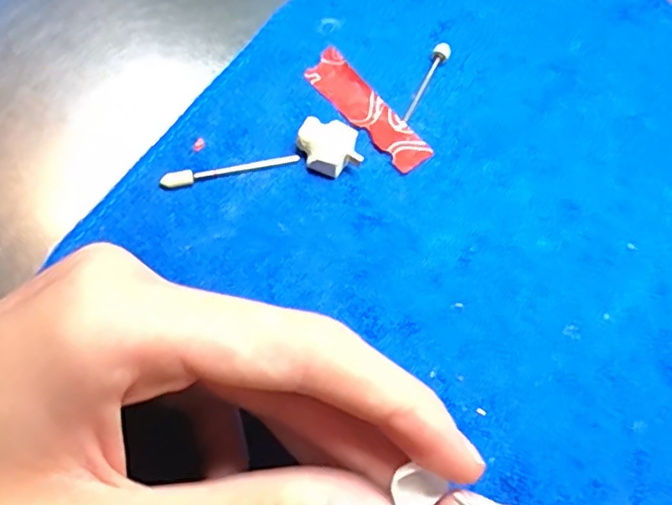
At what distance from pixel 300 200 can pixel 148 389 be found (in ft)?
0.348

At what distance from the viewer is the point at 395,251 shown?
0.210m

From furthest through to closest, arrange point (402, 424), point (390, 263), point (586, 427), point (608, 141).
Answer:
point (608, 141), point (390, 263), point (586, 427), point (402, 424)

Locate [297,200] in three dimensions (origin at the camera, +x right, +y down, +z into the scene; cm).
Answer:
(-1.3, -1.8, 21.8)

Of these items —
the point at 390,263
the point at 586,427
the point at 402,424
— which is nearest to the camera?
the point at 402,424

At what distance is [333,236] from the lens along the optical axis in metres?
0.211

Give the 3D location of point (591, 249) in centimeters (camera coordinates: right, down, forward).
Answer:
(8.8, -0.1, 21.5)

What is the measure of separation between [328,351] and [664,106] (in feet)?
0.644

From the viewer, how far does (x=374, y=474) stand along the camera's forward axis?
14.8cm

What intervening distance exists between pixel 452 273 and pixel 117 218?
0.373 ft

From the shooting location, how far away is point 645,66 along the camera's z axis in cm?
26.1

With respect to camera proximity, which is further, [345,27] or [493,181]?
[345,27]

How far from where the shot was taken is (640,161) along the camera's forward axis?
9.26 inches

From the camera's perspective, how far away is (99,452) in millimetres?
123

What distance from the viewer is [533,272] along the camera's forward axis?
21.0 cm

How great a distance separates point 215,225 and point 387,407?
0.333 feet

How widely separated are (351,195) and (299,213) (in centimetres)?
2.0

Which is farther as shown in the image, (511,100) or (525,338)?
(511,100)

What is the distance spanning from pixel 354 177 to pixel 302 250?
35mm

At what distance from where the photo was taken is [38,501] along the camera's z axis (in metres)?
0.117

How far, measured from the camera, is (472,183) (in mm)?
224

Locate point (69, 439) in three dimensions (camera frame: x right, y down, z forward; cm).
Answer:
(-5.1, 3.5, 11.9)

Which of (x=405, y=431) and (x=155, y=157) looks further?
(x=155, y=157)
